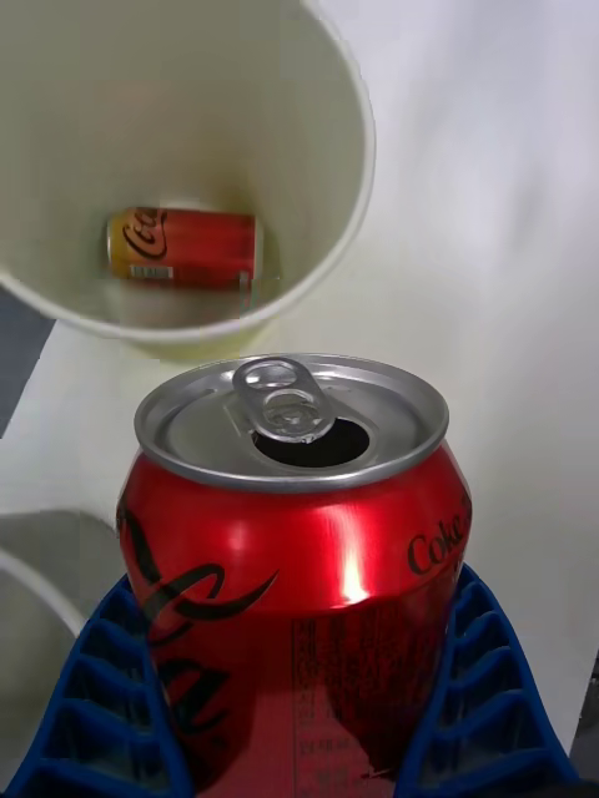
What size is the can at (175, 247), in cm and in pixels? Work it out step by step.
Physical size ≈ 12.6 cm
Edges: (107, 242), (260, 254)
Apparent size = √((260 - 107)² + (254 - 242)²) = 153 px
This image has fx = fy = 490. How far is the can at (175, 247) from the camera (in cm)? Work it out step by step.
Distance = focal length × physical size / apparent size = 490 × 12.6 / 153 = 40.4 cm
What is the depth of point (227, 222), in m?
0.411
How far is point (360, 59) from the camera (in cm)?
51.6
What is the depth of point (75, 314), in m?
0.217
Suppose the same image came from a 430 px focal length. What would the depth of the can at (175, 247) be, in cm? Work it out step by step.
Distance = focal length × physical size / apparent size = 430 × 12.6 / 153 = 35.4 cm
